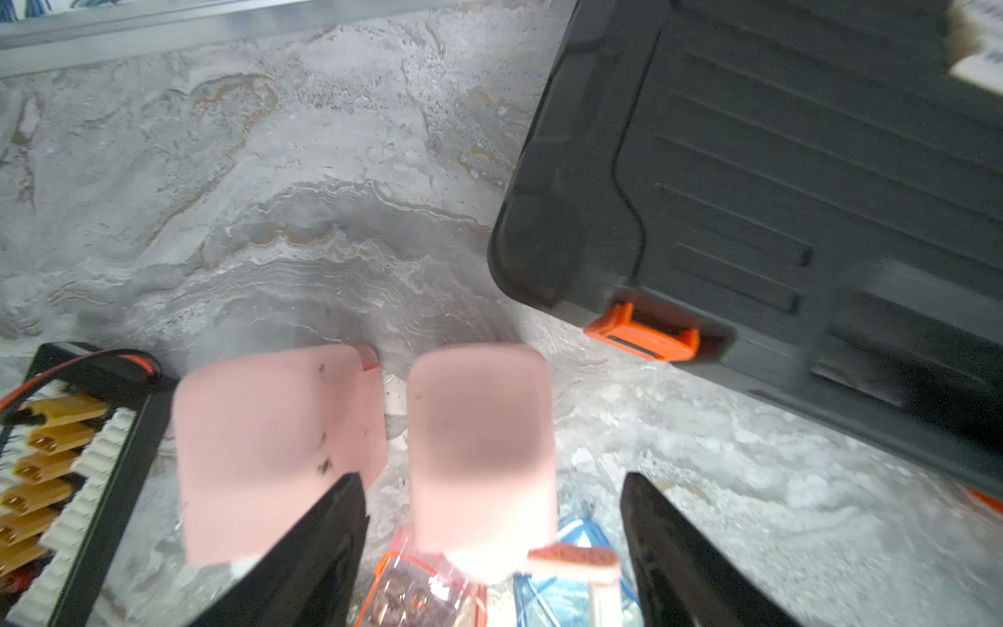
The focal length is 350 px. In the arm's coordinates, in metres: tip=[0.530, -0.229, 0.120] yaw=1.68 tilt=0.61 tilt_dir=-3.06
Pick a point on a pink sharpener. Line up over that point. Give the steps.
Pink sharpener: pixel (477, 412)
Where the gripper would land: (494, 463)
Offset right in the image: about -0.006 m
Offset up in the image: about 0.017 m
Image right, in the arm's axes = (cos(yaw), sin(yaw)) = (cos(1.68), sin(1.68)) = (-0.109, 0.994)
Image up, in the arm's axes = (-sin(yaw), cos(yaw)) = (-0.994, -0.109)
Move = offset right * image right + offset up * image up = -0.006 * (-0.109, 0.994) + 0.017 * (-0.994, -0.109) = (-0.016, -0.008) m
Goal = tip + move = (0.530, -0.229) + (-0.016, -0.008) = (0.514, -0.237) m
Distance to move = sqrt((-0.016)^2 + (-0.008)^2) = 0.018 m
Lined up already (within 0.02 m)? 0.018 < 0.02, so yes
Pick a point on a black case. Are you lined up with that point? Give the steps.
Black case: pixel (785, 189)
Where the gripper would land: (494, 463)
Offset right in the image: about 0.109 m
Offset up in the image: about 0.091 m
Image right, in the arm's axes = (cos(yaw), sin(yaw)) = (cos(1.68), sin(1.68)) = (-0.109, 0.994)
Image up, in the arm's axes = (-sin(yaw), cos(yaw)) = (-0.994, -0.109)
Move = offset right * image right + offset up * image up = 0.109 * (-0.109, 0.994) + 0.091 * (-0.994, -0.109) = (-0.102, 0.098) m
Goal = tip + move = (0.530, -0.229) + (-0.102, 0.098) = (0.428, -0.131) m
Distance to move = sqrt((-0.102)^2 + 0.098^2) = 0.141 m
Lined up (within 0.02 m)? 0.141 >= 0.02, so no
